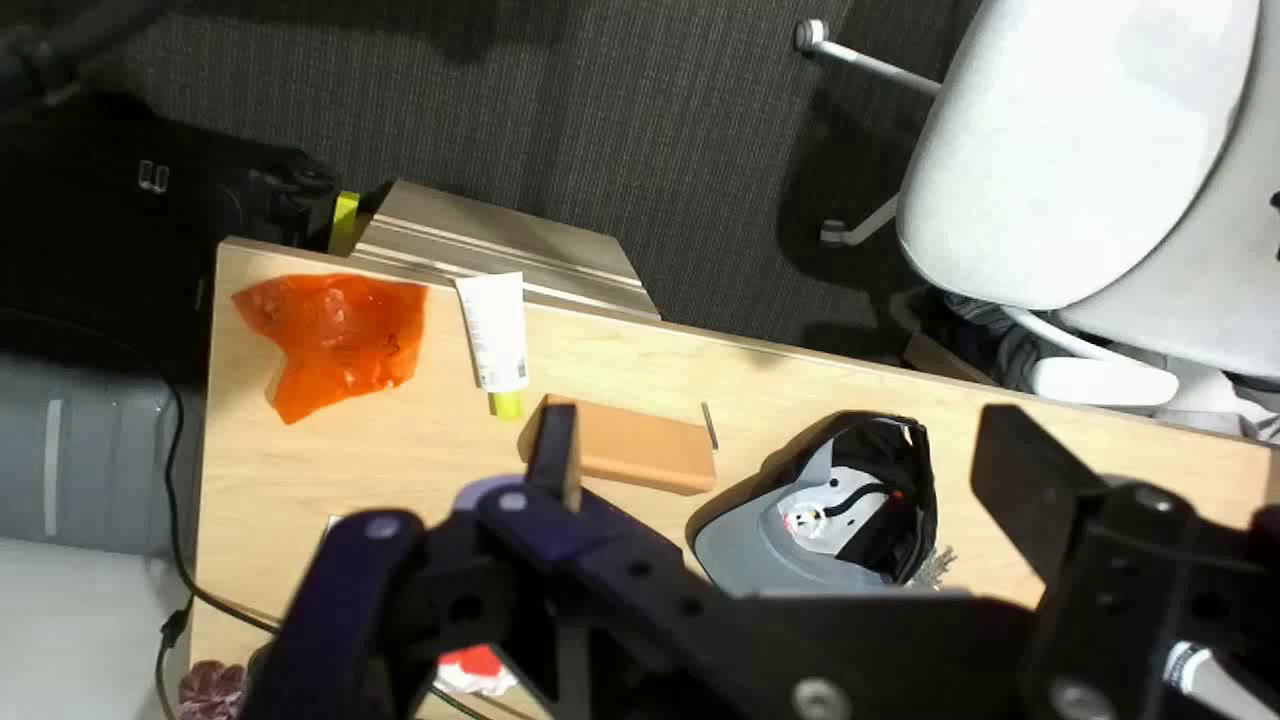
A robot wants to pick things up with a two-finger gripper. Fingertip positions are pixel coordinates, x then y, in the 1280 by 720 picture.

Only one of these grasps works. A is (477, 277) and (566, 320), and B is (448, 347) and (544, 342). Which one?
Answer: B

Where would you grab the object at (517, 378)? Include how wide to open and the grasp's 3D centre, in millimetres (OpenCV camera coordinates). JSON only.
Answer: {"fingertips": [[460, 354], [536, 346]], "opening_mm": 65, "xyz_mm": [-126, -10, 632]}

